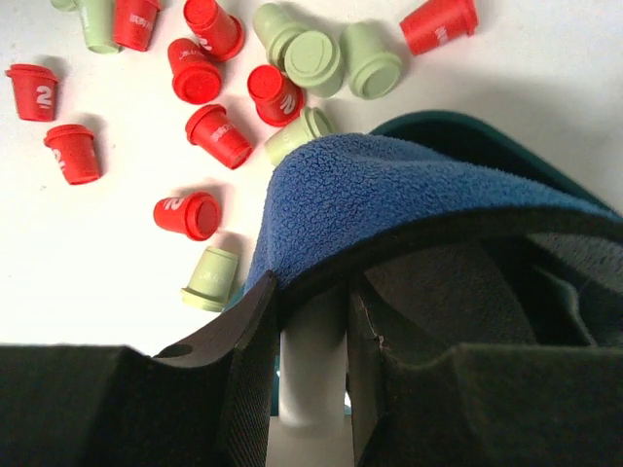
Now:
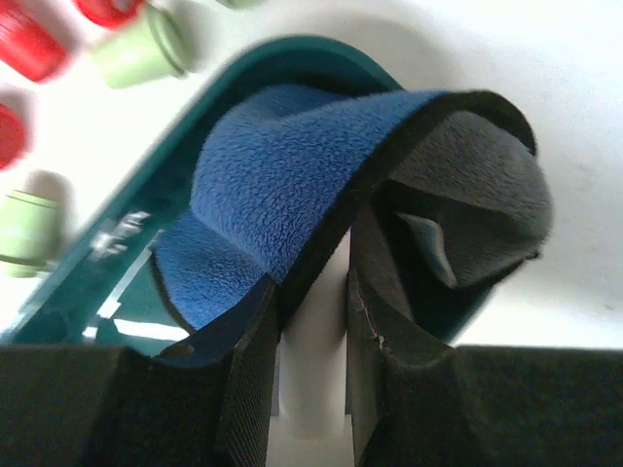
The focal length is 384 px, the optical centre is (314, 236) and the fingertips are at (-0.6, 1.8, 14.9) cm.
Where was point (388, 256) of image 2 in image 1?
[511, 298]
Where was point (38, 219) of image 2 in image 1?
[222, 267]
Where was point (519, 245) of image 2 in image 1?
out of view
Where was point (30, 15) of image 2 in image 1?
[233, 125]
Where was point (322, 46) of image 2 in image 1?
[444, 117]
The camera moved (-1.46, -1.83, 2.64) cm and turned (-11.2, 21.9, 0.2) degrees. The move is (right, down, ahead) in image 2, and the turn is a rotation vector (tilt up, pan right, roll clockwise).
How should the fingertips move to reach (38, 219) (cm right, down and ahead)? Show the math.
Same point in image 1: (222, 267)
Lens distortion: small
Corrected for the turn = (222, 267) rotated by (11.2, -21.9, -0.2) degrees = (40, 190)
Disparity in y = 190 - 219 = -29 px
Pixels from centre = 190 - 236 = -46 px
Depth = (focal length * move down - pixels from centre * move ahead) / disparity = (384 * (-1.83) - (-46) * 2.64) / (-29) = (-702.72 - (-121.44)) / (-29) = -581.28 / (-29) = 20.0 cm
Right of the camera ~ -14.6 cm
Down from the camera ~ -0.9 cm
Offset = (right, down, depth) - fingertips = (-14.6, -0.9, 20.0) - (-0.6, 1.8, 14.9) = (-14.0, -2.7, 5.1) cm
Between the fingers? no
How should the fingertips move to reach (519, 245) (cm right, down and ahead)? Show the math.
Same point in image 1: out of view, so can't triangulate
Estimated depth ~ 15.9 cm
Right of the camera = (x - centre x) * depth / focal length = (519 - 314) * 15.9 / 384 = 8.5 cm
Down from the camera = (y - centre y) * depth / focal length = (245 - 236) * 15.9 / 384 = 0.4 cm
Offset = (right, down, depth) - fingertips = (8.5, 0.4, 15.9) - (-0.6, 1.8, 14.9) = (9.1, -1.4, 1.0) cm
Between the fingers? no
